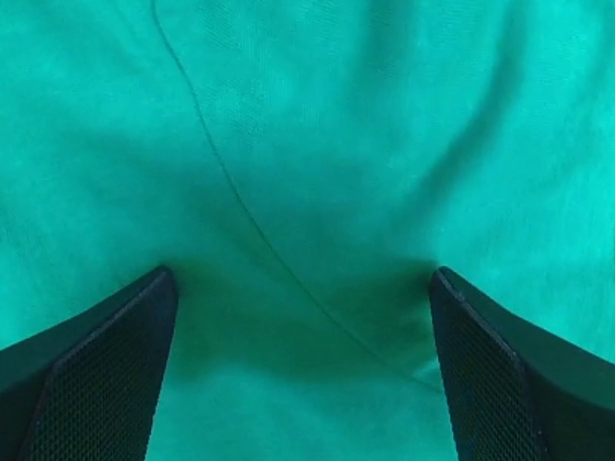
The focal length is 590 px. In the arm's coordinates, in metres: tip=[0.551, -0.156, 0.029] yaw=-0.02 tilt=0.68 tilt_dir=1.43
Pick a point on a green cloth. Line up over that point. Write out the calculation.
Green cloth: pixel (305, 71)
Where the gripper would land: (299, 281)
Gap right in the picture ~ 0.002 m
Gap up in the picture ~ 0.051 m
Picture right, in the arm's axes = (cos(yaw), sin(yaw)) = (cos(-0.02), sin(-0.02)) = (1.000, -0.020)
Picture up, in the arm's axes = (-sin(yaw), cos(yaw)) = (0.020, 1.000)
Move = gap right * picture right + gap up * picture up = 0.002 * (1.000, -0.020) + 0.051 * (0.020, 1.000) = (0.003, 0.051) m
New position = tip + move = (0.551, -0.156) + (0.003, 0.051) = (0.554, -0.105) m
Distance to move = sqrt(0.003**2 + 0.051**2) = 0.051 m
Lined up before moving (within 0.02 m)? 0.051 >= 0.02, so no
